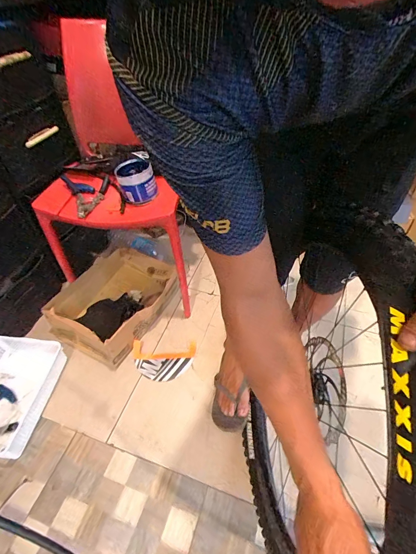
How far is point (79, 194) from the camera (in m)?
0.896
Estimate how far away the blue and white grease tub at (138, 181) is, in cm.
86.2
